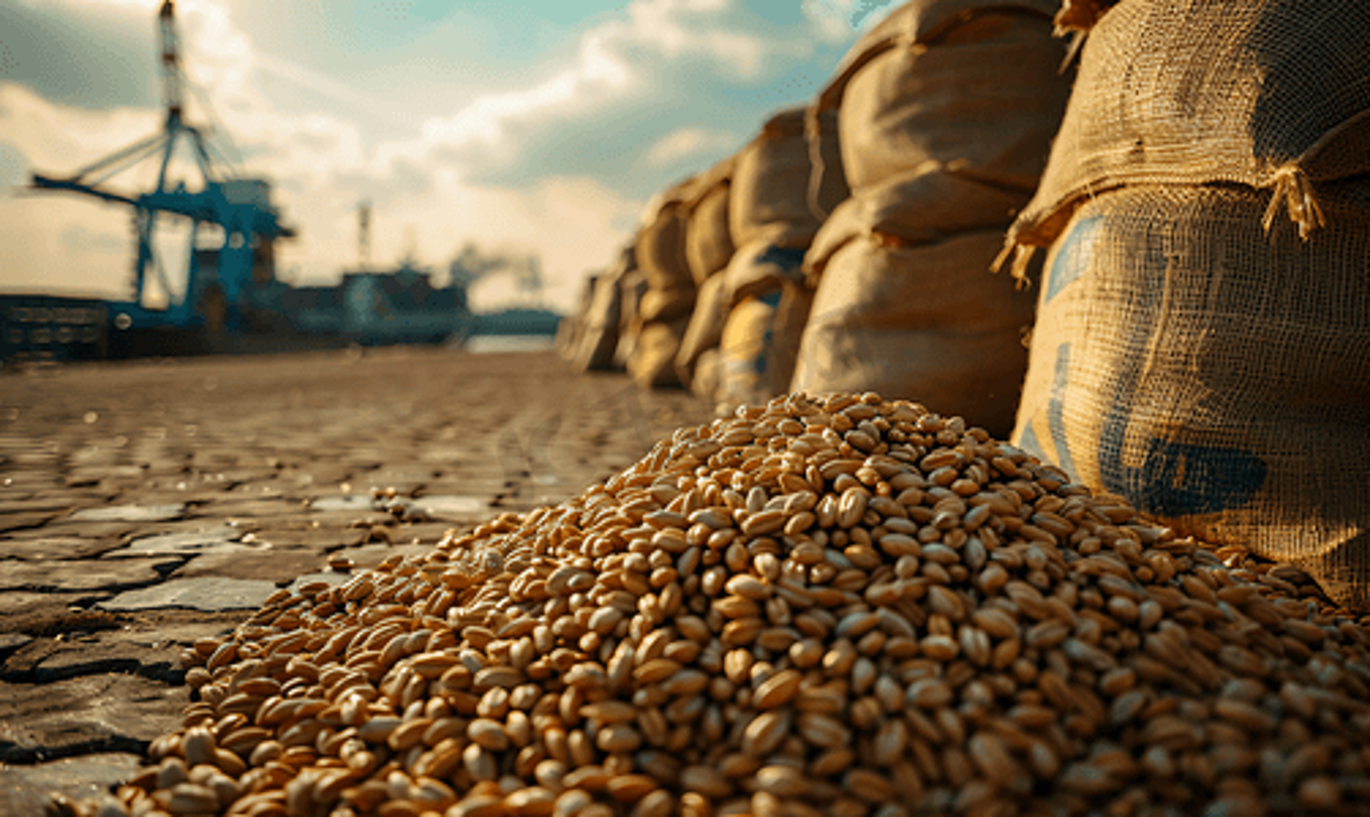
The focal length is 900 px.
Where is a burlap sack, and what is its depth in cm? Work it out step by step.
Position in the image: (919, 328)
Edges: (810, 314), (1020, 341)
Span in the image = √((1020 - 810)² + (341 - 314)²) = 212 px
True span ≈ 35.6 cm
Depth = focal length · true span / span in the image = 900 · 35.6 / 212 = 151.1 cm
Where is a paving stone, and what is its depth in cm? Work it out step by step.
Position in the image: (194, 595)
Edges: (96, 605), (273, 589)
Span in the image = √((273 - 96)² + (605 - 589)²) = 178 px
True span ≈ 20.1 cm
Depth = focal length · true span / span in the image = 900 · 20.1 / 178 = 101.6 cm
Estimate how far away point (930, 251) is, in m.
1.50
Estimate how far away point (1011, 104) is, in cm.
147.1
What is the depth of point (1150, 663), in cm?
63.4
